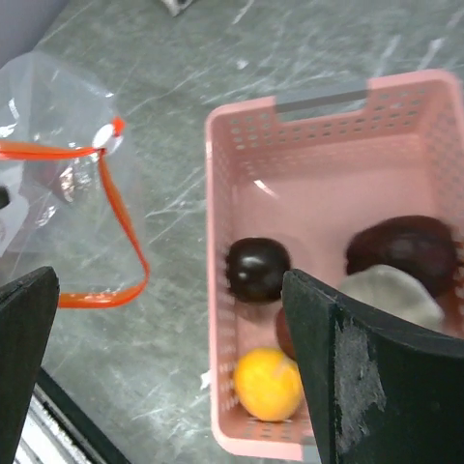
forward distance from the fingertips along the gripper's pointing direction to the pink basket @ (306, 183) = 0.209 m
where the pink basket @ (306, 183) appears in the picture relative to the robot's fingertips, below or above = above
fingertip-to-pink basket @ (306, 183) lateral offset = 0.131 m right
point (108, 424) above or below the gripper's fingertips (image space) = below
